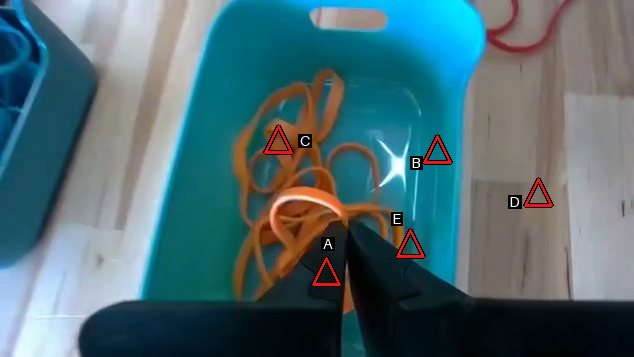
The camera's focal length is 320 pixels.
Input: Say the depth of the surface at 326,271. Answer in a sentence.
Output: In camera coordinates, the surface at 326,271 has a depth of 69 mm.
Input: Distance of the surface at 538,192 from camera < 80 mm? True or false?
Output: false
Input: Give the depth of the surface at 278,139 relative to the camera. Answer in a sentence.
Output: In camera coordinates, the surface at 278,139 has a depth of 153 mm.
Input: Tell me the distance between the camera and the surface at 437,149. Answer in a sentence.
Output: The camera's distance to the surface at 437,149 comes out to 147 mm.
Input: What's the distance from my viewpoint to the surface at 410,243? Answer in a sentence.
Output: The surface at 410,243 is at a depth of 150 mm.
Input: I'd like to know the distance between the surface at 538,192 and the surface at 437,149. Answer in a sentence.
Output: The distance separating the surface at 538,192 and the surface at 437,149 is roughly 54 mm.
